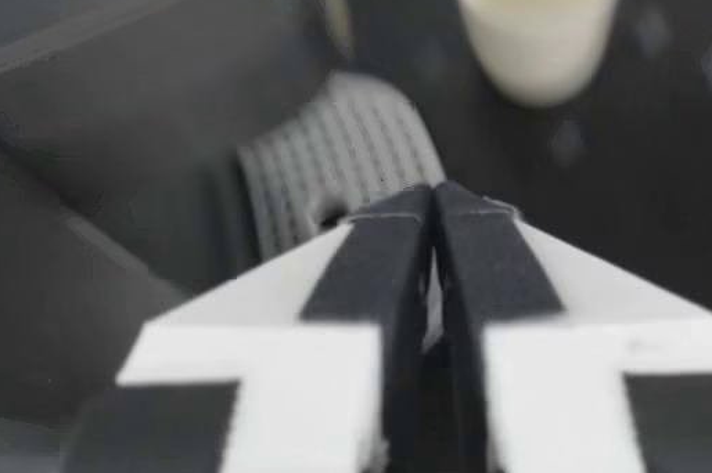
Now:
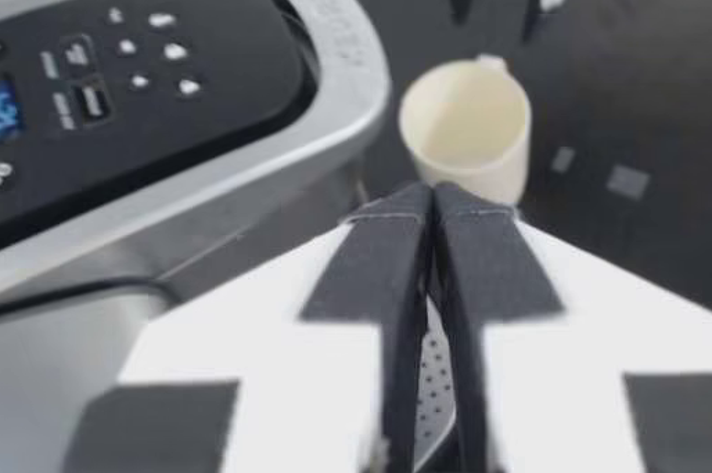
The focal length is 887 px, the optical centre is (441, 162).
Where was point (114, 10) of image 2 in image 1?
out of view
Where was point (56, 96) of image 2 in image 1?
out of view
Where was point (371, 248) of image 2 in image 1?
on the gripper
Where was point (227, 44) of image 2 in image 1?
out of view
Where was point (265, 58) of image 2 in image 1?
out of view
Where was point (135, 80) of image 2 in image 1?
out of view
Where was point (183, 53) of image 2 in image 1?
out of view
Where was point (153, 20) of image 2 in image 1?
out of view
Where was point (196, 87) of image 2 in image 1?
out of view
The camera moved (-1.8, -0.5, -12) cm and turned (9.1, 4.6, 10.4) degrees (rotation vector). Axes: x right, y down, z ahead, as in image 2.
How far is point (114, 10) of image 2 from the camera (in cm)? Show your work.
Match in image 1: out of view, so can't triangulate
Depth by eye ≈ 29.0 cm
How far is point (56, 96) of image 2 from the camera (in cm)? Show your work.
Match in image 1: out of view, so can't triangulate
Depth by eye ≈ 27.0 cm
